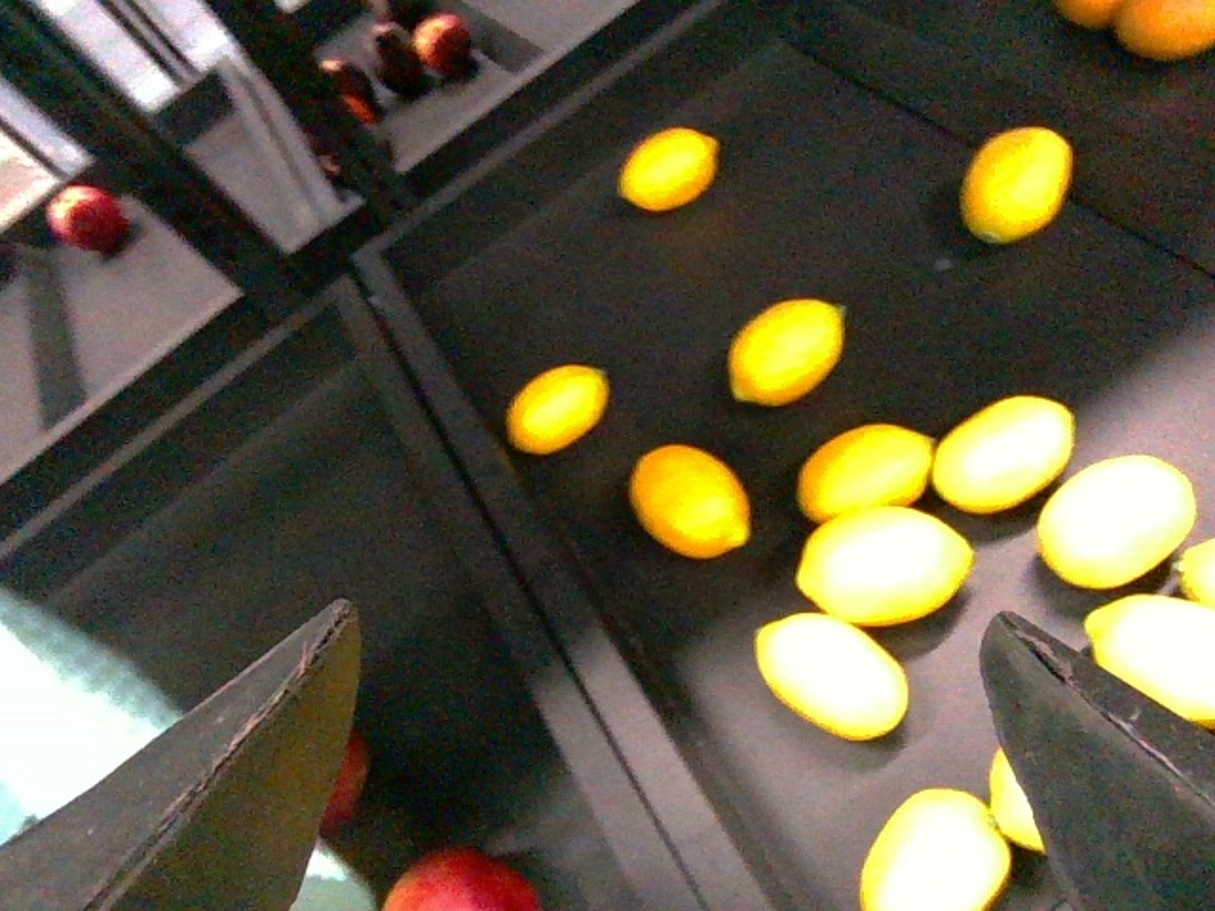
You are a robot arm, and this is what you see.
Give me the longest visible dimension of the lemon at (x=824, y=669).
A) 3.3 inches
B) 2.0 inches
A
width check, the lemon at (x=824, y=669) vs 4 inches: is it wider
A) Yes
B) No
B
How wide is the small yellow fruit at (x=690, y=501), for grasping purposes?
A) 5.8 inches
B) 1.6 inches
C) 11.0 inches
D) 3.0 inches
D
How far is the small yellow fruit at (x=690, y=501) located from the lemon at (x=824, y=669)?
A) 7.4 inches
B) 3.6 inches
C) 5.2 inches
C
